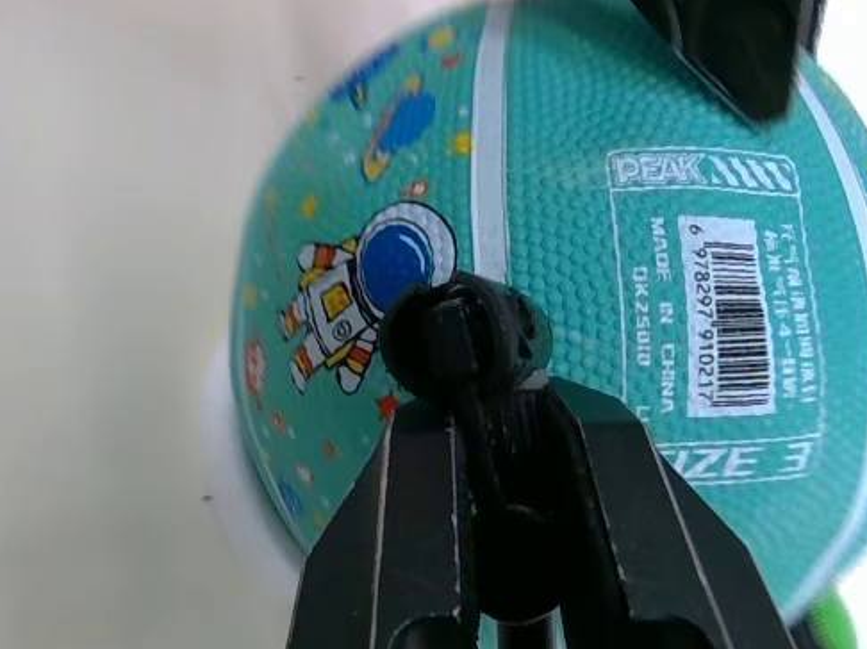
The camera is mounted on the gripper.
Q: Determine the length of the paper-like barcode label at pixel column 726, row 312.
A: 3.1cm
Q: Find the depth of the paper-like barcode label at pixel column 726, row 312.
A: 10.8cm
